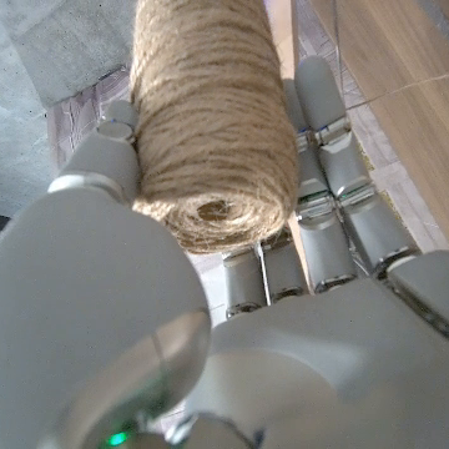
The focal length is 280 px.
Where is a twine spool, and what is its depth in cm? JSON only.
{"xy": [210, 119], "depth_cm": 8.7}
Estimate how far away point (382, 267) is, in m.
0.089
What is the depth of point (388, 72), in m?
0.459
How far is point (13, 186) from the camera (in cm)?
124.0
